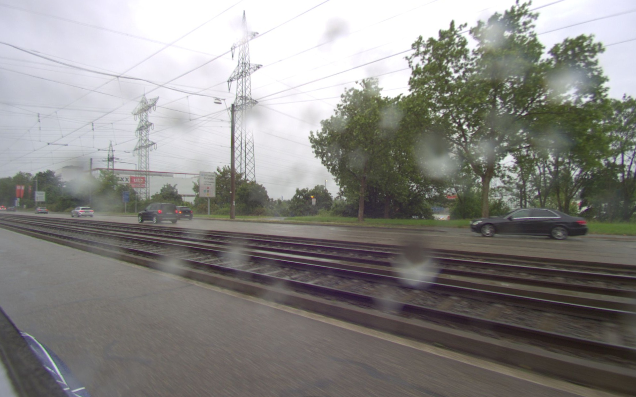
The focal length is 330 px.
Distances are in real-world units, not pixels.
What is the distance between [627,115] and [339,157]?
116ft

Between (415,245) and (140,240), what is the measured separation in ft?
39.5

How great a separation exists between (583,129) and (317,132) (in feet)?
62.8

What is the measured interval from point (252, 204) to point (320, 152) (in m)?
20.6

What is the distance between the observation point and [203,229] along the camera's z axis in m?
21.8

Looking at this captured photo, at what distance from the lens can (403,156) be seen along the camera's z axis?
3244 centimetres

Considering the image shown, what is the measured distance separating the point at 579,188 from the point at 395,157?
96.1 ft

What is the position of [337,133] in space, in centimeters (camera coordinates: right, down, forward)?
(226, -575, 3036)

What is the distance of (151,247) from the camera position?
41.9 feet

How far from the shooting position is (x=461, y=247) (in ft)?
36.9

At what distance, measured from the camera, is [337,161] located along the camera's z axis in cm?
2718

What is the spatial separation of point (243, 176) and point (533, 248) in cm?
5277

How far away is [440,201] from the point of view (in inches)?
1623

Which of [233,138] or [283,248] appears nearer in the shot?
[283,248]

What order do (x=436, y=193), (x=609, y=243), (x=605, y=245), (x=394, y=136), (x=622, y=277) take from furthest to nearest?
(x=436, y=193)
(x=394, y=136)
(x=609, y=243)
(x=605, y=245)
(x=622, y=277)

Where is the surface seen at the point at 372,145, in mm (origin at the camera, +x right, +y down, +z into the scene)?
(4245, -3616, 23577)

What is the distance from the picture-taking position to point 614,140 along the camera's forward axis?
18.0 metres

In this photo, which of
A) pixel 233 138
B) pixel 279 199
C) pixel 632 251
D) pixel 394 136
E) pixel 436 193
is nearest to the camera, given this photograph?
pixel 632 251

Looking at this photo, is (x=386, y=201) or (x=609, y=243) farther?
(x=386, y=201)

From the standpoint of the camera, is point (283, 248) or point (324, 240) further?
point (324, 240)

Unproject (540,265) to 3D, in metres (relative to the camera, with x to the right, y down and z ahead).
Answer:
(5.52, 1.61, 8.01)

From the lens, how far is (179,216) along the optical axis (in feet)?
84.9

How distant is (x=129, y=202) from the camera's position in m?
60.1
